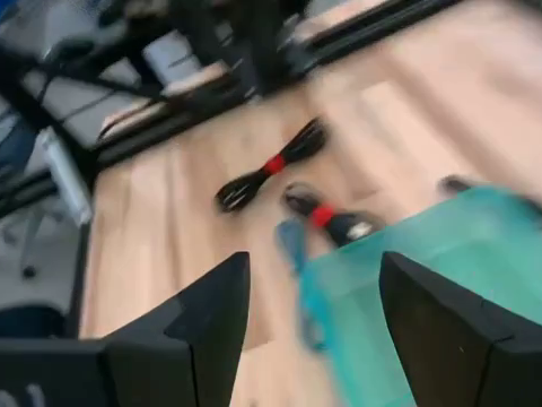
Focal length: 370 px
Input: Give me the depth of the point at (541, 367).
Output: About 5 cm from the camera.
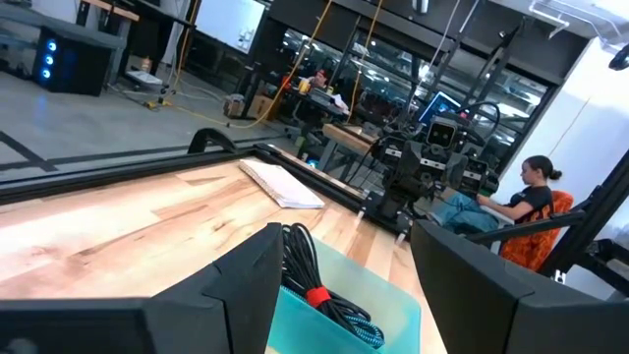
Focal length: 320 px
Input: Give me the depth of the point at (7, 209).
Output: About 31 cm from the camera.
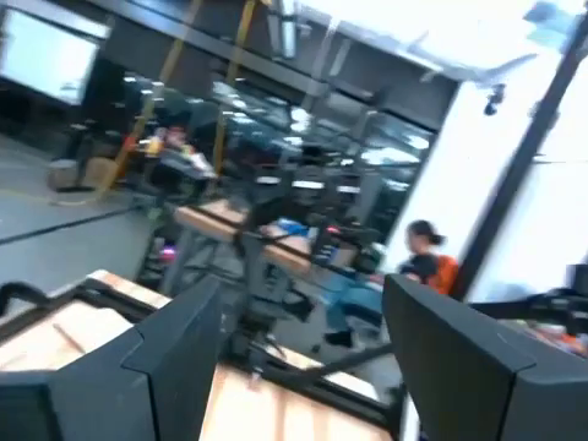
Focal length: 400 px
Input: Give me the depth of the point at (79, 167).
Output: About 424 cm from the camera.
